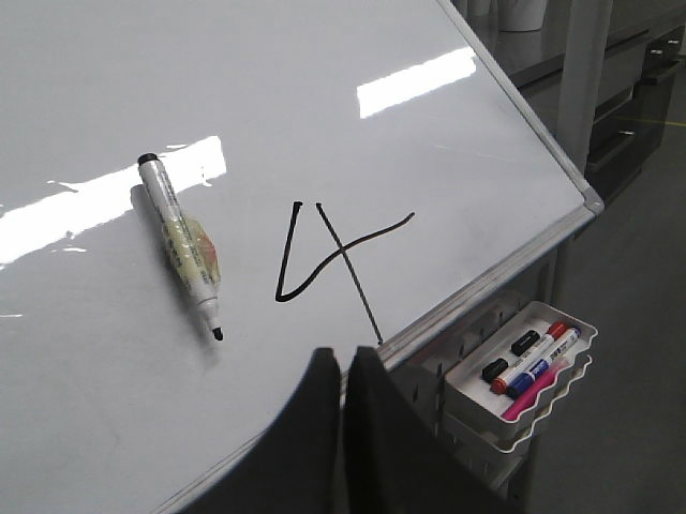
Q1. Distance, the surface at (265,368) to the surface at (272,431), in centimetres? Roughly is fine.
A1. 28 cm

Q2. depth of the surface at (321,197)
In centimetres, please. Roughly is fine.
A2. 43 cm

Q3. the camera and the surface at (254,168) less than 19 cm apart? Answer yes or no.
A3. no

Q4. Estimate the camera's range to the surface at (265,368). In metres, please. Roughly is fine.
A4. 0.35 m

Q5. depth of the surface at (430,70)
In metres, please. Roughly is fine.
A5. 0.56 m

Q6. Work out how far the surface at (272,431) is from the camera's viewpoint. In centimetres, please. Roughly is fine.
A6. 8 cm

